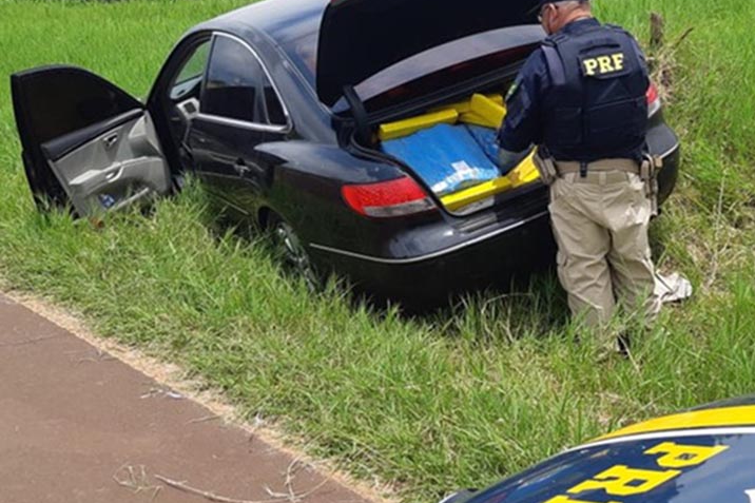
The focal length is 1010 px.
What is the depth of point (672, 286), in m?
4.84
